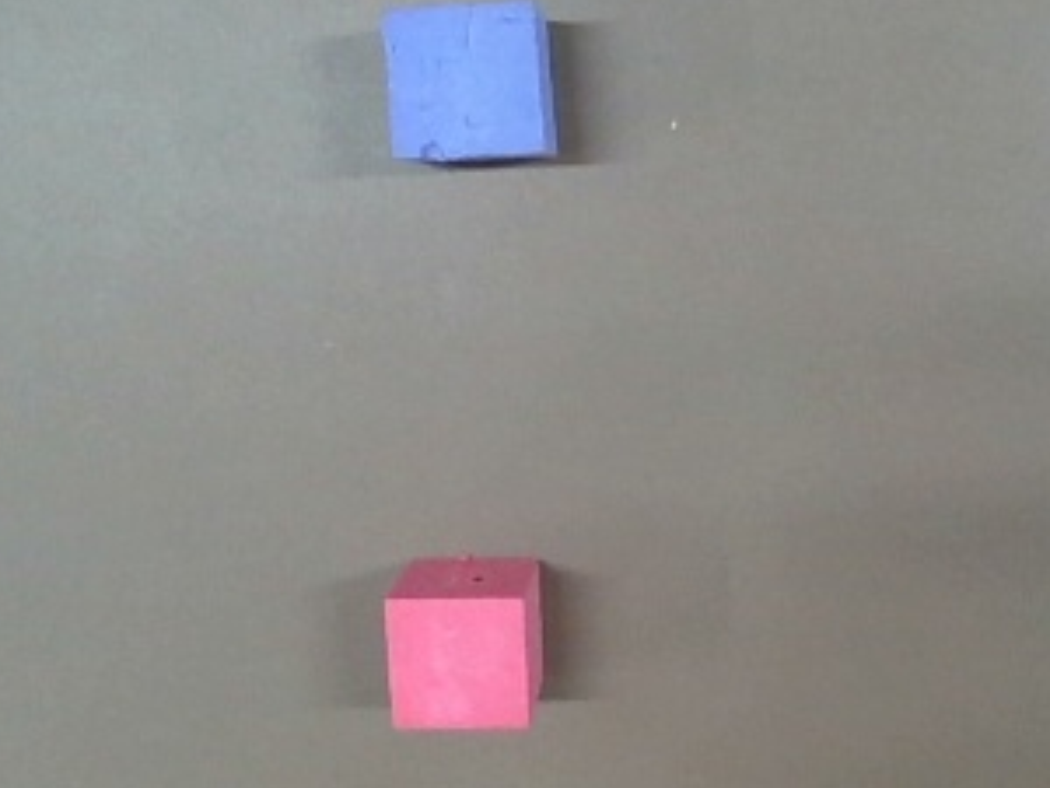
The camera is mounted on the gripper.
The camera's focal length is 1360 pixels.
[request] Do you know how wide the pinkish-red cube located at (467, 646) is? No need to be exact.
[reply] 7 cm
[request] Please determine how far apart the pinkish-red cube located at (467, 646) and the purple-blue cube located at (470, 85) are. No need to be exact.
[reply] 23 cm
